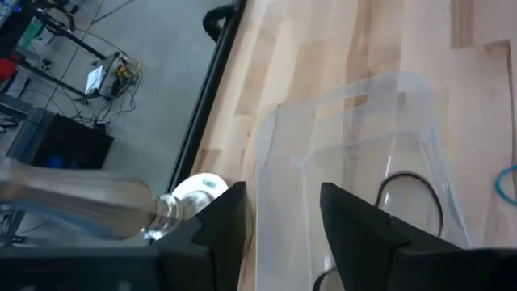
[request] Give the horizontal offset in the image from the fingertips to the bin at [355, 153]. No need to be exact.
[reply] Right by 9 centimetres
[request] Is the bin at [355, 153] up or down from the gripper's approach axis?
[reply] Down
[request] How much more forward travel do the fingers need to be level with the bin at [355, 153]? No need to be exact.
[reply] 16 centimetres
